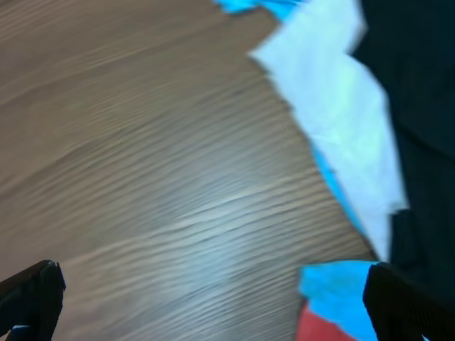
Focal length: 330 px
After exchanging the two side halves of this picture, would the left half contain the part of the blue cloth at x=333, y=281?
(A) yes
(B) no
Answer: A
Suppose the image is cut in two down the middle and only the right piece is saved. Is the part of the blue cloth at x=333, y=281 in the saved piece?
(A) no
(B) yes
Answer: B
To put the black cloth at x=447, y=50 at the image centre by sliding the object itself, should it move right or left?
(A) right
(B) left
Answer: B
